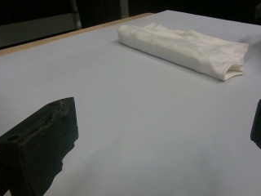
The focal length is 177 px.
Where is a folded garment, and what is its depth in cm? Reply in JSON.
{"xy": [187, 46], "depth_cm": 31.2}
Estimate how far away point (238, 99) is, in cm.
23.7
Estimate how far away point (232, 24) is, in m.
0.53
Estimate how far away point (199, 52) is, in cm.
30.1
